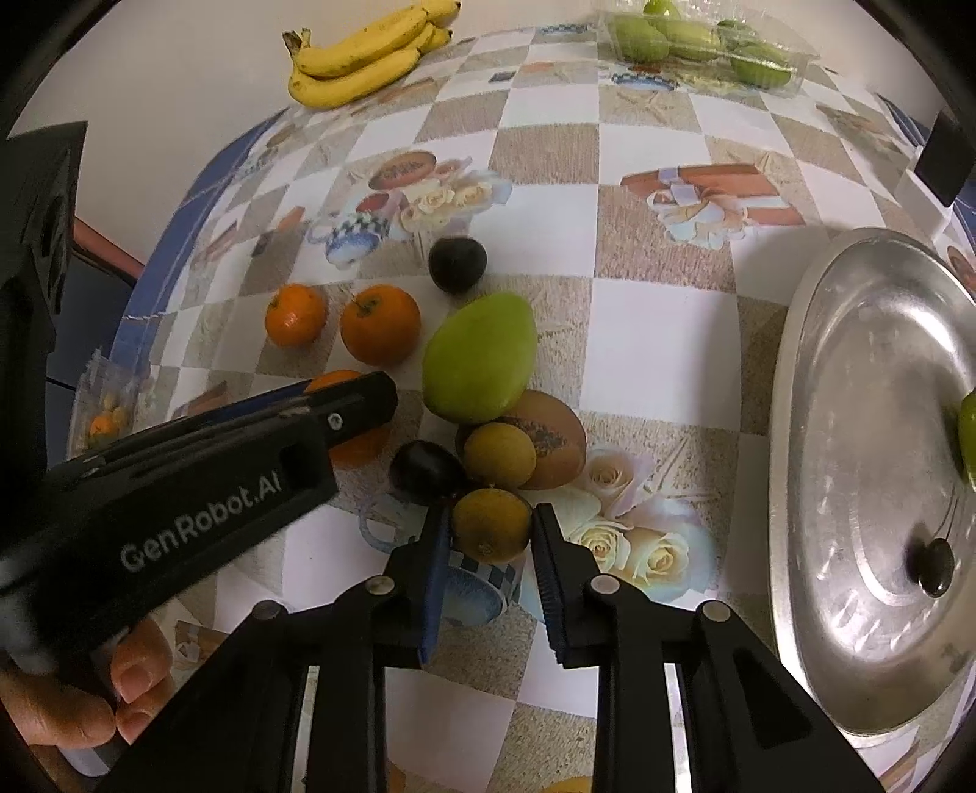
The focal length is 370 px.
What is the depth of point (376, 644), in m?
0.063
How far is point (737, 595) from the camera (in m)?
0.105
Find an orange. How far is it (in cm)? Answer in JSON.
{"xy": [381, 320], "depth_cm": 14.5}
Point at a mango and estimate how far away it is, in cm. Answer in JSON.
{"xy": [479, 359], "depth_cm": 12.3}
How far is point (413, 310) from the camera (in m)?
0.155
